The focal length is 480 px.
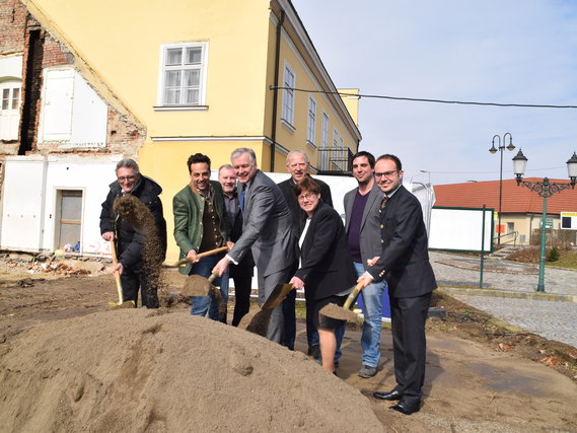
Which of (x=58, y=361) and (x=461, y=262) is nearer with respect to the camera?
(x=58, y=361)

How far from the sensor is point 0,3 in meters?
13.2

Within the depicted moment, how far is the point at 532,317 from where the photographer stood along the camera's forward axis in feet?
27.1

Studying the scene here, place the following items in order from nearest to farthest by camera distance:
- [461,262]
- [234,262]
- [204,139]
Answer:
[234,262] < [204,139] < [461,262]

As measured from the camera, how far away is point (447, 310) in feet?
26.3

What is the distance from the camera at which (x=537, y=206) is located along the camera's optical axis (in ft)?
131

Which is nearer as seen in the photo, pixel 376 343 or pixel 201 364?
pixel 201 364

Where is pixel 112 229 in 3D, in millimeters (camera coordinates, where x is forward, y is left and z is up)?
(4244, 1566, -117)

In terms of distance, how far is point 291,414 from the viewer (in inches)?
98.9

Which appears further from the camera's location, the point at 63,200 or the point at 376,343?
the point at 63,200

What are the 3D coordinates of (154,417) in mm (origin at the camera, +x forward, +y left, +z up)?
(2340, 654, -980)

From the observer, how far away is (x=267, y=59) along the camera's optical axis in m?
11.5

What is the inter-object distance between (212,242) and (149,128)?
8.57 metres

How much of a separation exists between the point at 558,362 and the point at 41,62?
44.4ft

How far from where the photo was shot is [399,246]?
339cm

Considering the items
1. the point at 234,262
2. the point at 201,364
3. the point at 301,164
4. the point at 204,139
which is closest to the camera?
the point at 201,364

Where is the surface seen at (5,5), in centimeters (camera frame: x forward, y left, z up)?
(1317, 783, 584)

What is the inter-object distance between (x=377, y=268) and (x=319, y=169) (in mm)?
15936

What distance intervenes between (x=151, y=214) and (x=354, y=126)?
2446 cm

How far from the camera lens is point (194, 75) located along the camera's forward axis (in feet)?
39.3

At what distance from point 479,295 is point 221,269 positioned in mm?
8833

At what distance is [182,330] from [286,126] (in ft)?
36.0

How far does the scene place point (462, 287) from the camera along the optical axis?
11.5 meters
